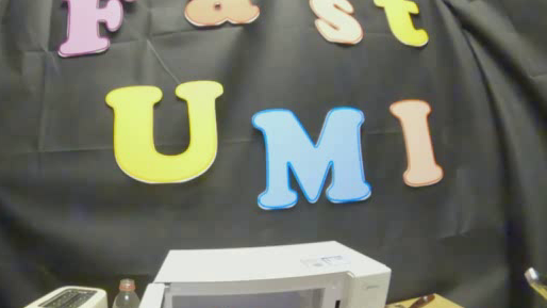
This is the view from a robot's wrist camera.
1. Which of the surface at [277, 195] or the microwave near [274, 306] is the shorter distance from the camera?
The microwave near [274, 306], it seems.
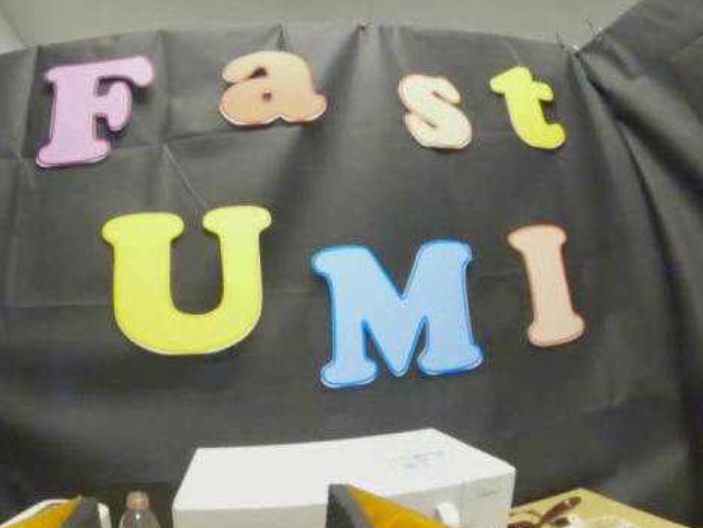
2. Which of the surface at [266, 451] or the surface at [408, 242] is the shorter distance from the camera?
The surface at [266, 451], it seems.
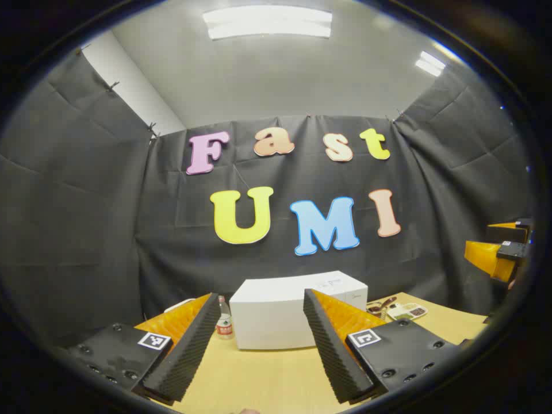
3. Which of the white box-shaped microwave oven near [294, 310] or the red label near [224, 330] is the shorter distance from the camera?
The white box-shaped microwave oven, it seems.
